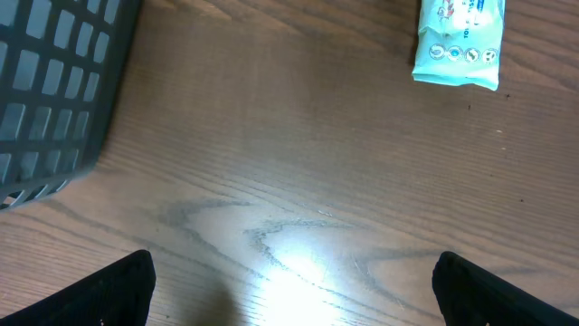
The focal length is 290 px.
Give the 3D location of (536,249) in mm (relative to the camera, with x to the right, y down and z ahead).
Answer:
(254, 89, 301)

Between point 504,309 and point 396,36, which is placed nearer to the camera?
point 504,309

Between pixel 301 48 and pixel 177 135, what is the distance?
158mm

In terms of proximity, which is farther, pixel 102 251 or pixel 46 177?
pixel 102 251

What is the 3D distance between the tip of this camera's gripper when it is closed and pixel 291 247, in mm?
223

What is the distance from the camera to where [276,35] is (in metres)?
0.301

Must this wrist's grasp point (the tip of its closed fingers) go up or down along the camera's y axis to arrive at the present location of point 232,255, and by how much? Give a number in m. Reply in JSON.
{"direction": "down", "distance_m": 0.065}

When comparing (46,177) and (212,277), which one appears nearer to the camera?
(46,177)

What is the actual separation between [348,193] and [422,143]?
0.092 meters

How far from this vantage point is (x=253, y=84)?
0.304 meters

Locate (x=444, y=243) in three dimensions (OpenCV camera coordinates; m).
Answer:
(0.161, 0.083, 0.305)

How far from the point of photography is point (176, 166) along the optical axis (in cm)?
31.2

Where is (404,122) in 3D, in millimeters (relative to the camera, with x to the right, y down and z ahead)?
(117, -42, 301)

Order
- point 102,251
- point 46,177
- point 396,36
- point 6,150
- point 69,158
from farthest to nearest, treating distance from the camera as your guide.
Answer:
point 102,251
point 396,36
point 69,158
point 46,177
point 6,150

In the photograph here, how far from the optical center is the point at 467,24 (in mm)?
255

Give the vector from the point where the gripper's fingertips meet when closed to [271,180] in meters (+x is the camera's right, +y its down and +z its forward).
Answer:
(-0.019, -0.016, 0.214)

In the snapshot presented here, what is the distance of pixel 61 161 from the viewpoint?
0.831ft

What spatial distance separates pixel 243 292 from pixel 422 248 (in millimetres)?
195

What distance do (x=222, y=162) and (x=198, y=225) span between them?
73mm

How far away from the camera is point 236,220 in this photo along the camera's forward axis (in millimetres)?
312

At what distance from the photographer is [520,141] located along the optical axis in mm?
297

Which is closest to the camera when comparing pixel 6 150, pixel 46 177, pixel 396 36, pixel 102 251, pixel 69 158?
pixel 6 150

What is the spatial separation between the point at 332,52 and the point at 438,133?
0.136 m

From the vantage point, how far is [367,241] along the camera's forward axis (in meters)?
0.308

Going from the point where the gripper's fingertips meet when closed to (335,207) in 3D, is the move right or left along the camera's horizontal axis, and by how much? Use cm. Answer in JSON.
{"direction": "right", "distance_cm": 4.7}

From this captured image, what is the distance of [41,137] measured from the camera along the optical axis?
22.3 cm

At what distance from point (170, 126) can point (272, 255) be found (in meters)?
0.175
